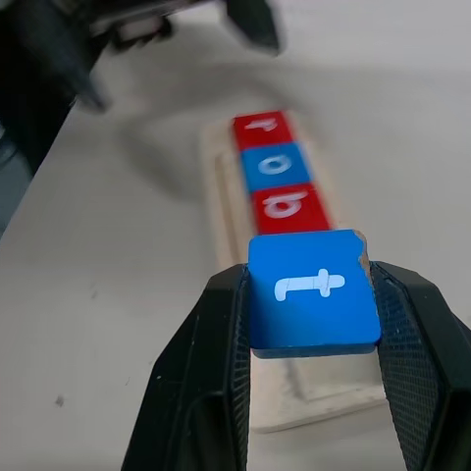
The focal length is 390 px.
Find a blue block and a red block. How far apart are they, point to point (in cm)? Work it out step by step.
Blue block: pixel (313, 303), depth: about 8.8 cm
Red block: pixel (291, 208), depth: about 17.0 cm
Gap across the image: about 2.7 cm
Depth gap = 17.0 - 8.8 = 8.2 cm
Distance = sqrt(gap across the image^2 + depth gap^2) = sqrt(2.7^2 + 8.2^2) = 8.6 cm
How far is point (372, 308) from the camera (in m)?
0.087
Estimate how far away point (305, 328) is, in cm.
8.5
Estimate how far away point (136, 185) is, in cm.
19.8
